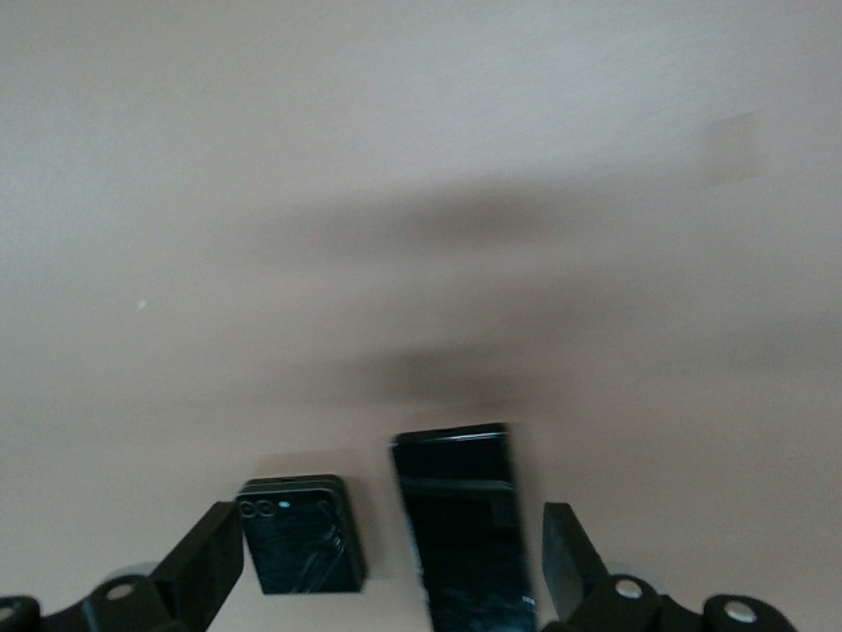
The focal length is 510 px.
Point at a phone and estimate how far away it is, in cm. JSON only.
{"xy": [454, 473], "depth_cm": 29.7}
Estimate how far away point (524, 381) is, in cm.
28.6
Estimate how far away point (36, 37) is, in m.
0.260
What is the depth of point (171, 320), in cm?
30.4
